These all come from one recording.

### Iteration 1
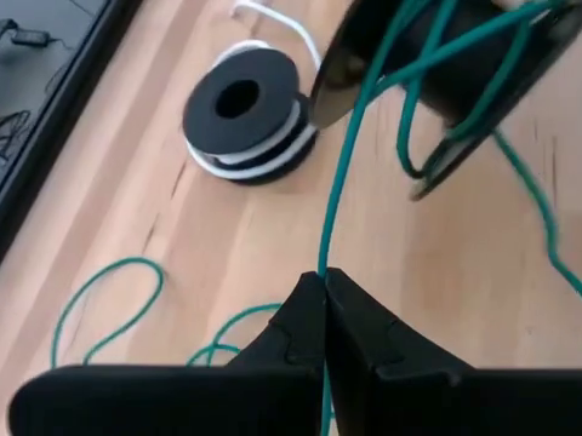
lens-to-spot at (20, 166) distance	11.1 in.
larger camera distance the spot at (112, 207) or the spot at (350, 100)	The spot at (112, 207).

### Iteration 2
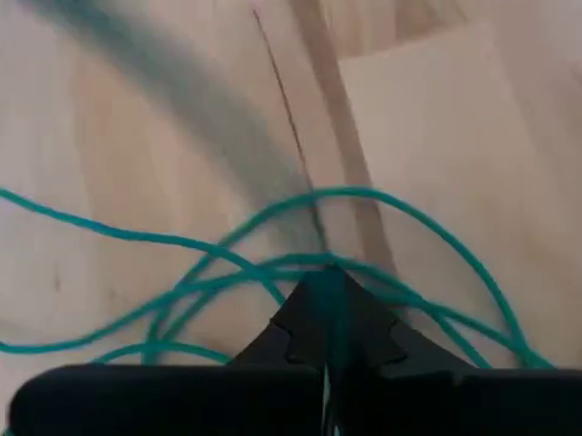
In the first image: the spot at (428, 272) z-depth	6.5 in.
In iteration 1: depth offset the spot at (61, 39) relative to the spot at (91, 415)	81.2 in.
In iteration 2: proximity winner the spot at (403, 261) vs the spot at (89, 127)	The spot at (403, 261).
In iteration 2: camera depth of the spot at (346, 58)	4.7 in.
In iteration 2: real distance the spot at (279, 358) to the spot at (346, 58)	3.7 in.
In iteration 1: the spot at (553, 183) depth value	6.3 in.
